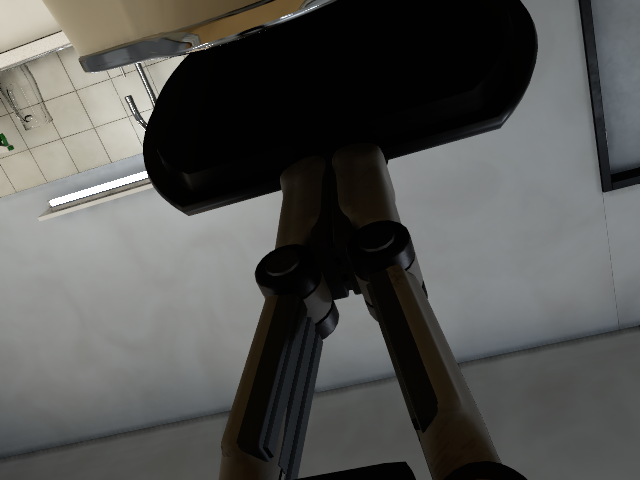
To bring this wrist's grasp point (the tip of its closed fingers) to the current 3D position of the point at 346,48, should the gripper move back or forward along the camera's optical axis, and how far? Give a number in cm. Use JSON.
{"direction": "forward", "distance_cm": 3.4}

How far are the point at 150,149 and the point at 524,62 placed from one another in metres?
0.106

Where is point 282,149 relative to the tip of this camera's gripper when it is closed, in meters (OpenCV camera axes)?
(-0.014, -0.017, 0.013)

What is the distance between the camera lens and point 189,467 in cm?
260.1

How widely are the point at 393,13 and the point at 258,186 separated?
0.068 meters

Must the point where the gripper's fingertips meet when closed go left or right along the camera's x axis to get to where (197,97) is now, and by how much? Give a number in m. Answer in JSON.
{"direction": "left", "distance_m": 0.041}

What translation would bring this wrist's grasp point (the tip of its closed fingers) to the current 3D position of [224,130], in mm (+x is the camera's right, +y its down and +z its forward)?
(-30, -24, 26)

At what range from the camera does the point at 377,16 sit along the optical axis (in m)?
0.170

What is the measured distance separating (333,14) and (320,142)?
60 millimetres

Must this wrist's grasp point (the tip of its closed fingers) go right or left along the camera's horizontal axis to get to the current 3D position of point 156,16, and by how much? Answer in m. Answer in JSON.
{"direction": "left", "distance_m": 0.033}

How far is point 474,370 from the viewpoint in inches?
101.14

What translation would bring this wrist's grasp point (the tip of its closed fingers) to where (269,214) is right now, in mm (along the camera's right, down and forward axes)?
(-212, -99, 2243)

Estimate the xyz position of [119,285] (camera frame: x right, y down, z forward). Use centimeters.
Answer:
(-89.5, 20.3, 257.8)

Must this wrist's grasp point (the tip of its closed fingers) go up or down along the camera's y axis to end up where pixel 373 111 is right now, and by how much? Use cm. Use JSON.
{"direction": "up", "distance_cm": 2.5}

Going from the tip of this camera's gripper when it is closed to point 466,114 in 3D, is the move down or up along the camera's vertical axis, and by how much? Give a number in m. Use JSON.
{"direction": "up", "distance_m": 0.024}

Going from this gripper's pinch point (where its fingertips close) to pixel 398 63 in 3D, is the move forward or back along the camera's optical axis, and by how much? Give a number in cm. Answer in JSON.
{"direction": "forward", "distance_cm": 2.0}

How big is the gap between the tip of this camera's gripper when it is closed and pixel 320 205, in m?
0.010

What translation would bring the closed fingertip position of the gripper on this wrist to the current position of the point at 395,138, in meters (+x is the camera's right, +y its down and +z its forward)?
(0.014, -0.019, 0.009)

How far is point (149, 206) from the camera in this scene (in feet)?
7.850

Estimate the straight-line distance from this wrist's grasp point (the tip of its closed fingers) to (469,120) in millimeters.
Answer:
38
